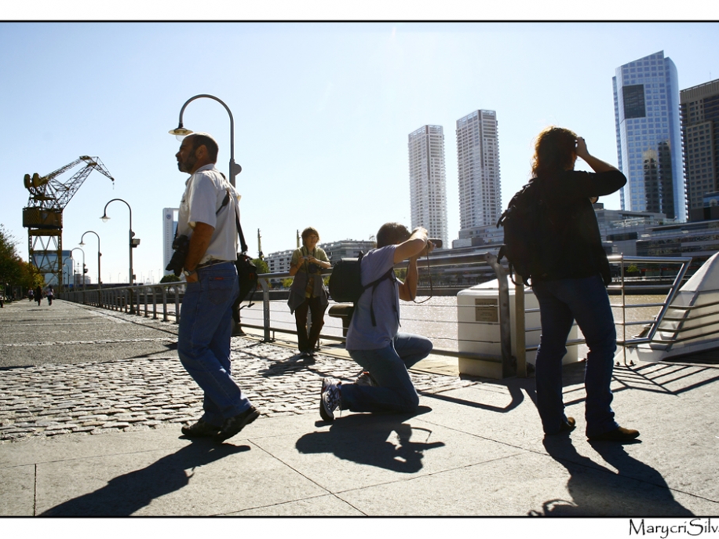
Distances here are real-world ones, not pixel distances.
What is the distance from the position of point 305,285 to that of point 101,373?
8.32 feet

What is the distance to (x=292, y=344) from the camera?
911cm

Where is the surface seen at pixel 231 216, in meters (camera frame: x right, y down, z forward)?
(-0.74, -0.30, 3.42)

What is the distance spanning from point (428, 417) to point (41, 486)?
2.19 m

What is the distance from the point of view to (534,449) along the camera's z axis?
9.58 ft

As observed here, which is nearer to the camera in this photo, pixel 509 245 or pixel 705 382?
pixel 509 245

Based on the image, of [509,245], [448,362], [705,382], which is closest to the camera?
[509,245]

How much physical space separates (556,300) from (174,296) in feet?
44.0

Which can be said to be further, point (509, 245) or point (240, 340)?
point (240, 340)

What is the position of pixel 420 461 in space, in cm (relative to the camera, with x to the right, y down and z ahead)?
(29, 91, 280)

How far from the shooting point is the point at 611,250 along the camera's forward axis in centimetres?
555

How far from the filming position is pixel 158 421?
3.95 meters

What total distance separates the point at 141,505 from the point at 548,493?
62.7 inches

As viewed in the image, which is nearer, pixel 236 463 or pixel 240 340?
pixel 236 463

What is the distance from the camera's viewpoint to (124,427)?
3.80 m

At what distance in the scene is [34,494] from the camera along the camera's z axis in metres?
2.44

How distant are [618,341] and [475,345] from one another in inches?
63.6

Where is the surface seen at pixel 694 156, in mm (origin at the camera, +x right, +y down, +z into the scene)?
(3567, -1204, 6266)

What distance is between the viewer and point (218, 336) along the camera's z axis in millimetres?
3483

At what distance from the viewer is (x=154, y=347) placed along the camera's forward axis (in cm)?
913

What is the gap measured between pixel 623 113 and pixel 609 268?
10.3m

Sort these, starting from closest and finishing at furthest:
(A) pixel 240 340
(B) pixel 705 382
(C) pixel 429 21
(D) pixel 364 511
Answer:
(D) pixel 364 511
(C) pixel 429 21
(B) pixel 705 382
(A) pixel 240 340

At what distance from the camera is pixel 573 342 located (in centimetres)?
540
